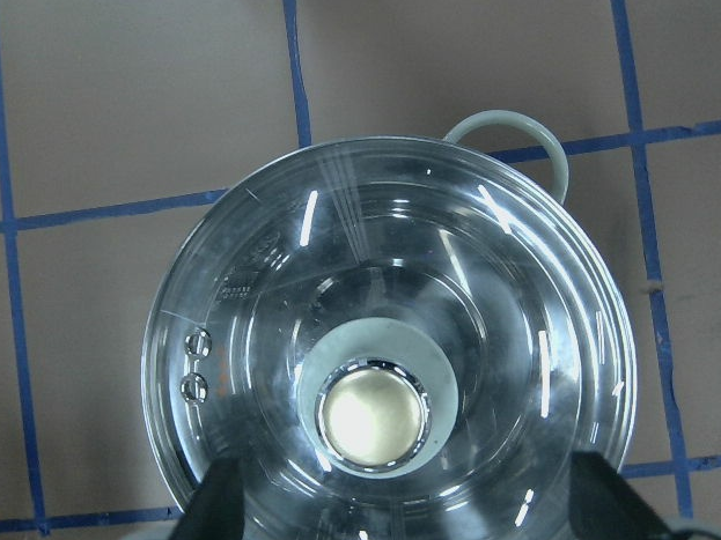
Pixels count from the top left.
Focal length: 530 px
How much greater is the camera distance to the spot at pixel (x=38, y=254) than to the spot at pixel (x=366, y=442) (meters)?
0.221 meters
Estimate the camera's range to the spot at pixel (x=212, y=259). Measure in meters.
0.281 meters
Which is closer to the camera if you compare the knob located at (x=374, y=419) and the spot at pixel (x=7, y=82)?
the knob located at (x=374, y=419)
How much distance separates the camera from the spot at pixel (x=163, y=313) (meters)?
0.274 meters
